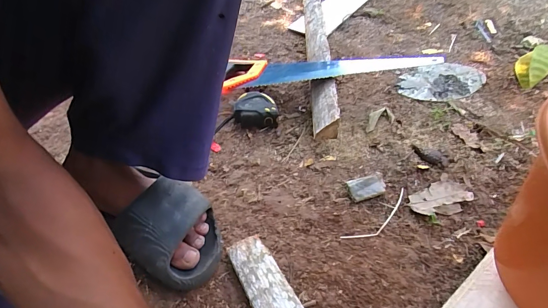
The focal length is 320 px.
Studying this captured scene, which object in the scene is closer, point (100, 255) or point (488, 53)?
point (100, 255)

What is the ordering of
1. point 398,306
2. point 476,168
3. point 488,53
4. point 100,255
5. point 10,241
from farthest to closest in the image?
point 488,53 > point 476,168 > point 398,306 > point 100,255 > point 10,241

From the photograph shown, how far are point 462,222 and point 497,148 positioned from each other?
0.639 feet

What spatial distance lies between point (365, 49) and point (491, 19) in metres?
0.41

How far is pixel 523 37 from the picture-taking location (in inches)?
32.31

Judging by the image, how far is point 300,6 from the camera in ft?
3.04

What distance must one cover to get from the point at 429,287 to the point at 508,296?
10.0 centimetres

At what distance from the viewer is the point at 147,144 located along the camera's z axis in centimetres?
36.0

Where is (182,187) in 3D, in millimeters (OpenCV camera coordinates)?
(-129, 47, 455)

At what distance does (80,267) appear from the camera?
0.799 ft

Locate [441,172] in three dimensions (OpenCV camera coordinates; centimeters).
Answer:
(28.0, 3.0, 54.0)

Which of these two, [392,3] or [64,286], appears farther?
[392,3]

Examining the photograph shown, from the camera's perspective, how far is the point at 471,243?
1.519 ft

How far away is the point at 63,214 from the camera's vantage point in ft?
0.79

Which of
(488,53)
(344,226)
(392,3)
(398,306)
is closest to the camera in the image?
(398,306)

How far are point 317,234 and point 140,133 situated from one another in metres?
0.27

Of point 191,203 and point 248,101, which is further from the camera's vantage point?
point 248,101

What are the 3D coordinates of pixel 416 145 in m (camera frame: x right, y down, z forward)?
(0.254, -0.015, 0.575)

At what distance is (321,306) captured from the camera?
0.40 m

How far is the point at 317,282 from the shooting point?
1.362 feet

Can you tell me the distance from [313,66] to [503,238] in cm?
43.4

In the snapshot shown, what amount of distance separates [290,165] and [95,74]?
1.066 ft

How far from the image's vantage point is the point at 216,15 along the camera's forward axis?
0.876ft
